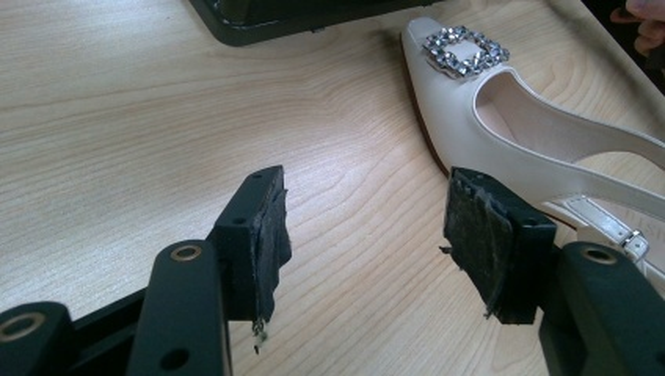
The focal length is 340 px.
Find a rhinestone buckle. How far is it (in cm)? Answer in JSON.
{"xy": [493, 54], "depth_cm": 21.7}
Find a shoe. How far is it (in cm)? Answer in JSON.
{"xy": [523, 152], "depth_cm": 18.2}
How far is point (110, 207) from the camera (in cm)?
13.9
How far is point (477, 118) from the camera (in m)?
0.196
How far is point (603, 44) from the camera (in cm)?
42.7
